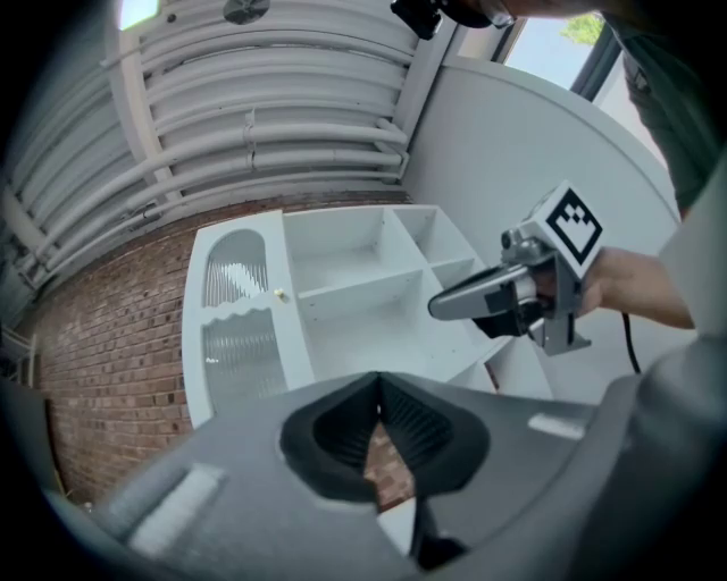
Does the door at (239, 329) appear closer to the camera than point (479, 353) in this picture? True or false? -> True.
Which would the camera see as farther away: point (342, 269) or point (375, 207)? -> Point (342, 269).
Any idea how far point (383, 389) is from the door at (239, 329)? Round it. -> 15 inches.
